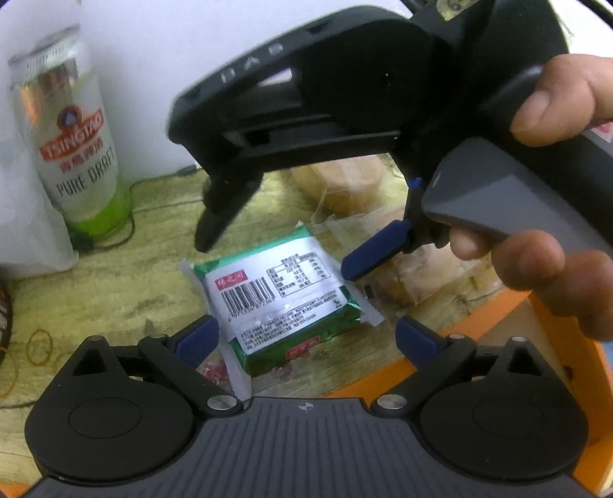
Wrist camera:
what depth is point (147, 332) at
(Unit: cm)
16.9 cm
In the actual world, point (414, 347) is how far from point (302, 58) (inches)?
4.5 in
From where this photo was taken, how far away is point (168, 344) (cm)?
9.6 cm
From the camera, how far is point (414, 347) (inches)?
4.4 in
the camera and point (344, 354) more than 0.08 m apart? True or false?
True
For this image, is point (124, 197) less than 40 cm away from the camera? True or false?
True
